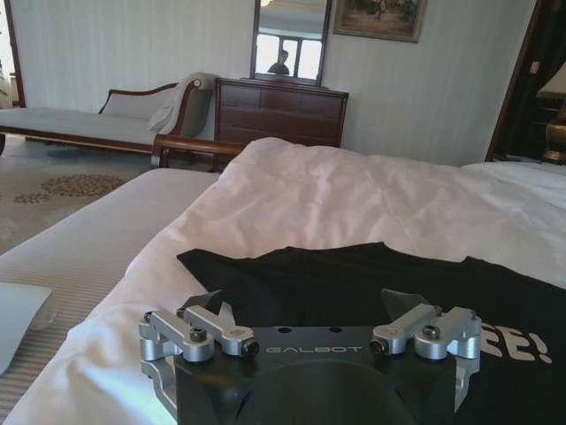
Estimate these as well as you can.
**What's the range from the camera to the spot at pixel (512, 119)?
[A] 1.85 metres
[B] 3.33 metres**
B

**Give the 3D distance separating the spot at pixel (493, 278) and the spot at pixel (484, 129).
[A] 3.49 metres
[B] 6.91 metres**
A

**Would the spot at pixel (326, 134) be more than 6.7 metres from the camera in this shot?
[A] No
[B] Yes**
A

